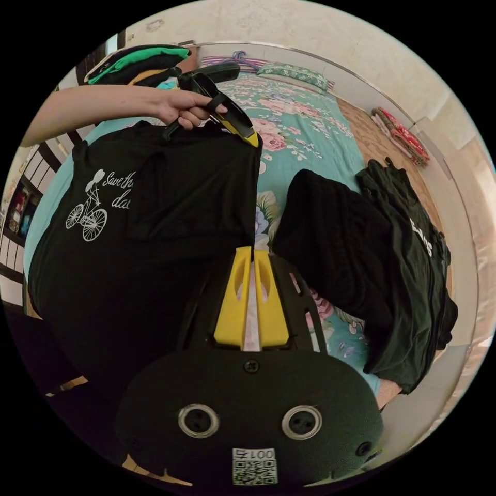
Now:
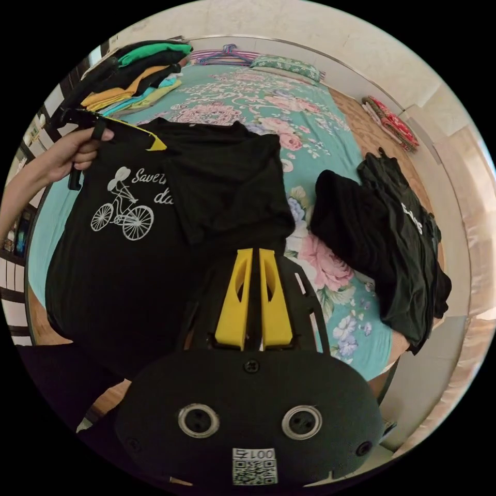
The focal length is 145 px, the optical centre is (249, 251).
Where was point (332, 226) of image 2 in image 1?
[301, 243]
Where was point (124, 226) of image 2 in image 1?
[84, 226]
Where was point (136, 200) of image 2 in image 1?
[99, 203]
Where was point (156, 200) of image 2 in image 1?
[113, 204]
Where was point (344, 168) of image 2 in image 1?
[339, 174]
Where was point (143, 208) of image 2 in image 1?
[101, 212]
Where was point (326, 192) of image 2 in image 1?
[299, 197]
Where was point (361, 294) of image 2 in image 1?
[342, 337]
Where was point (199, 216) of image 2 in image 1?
[142, 223]
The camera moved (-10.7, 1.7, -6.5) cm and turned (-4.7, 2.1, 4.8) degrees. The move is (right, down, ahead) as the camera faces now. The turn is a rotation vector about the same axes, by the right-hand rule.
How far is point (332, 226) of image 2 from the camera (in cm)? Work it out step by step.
In image 1: (301, 243)
Lens distortion: too large to triangulate
Depth by eye ≈ 27.2 cm
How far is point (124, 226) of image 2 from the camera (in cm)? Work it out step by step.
In image 1: (84, 226)
Lens distortion: too large to triangulate
Depth by eye ≈ 23.9 cm
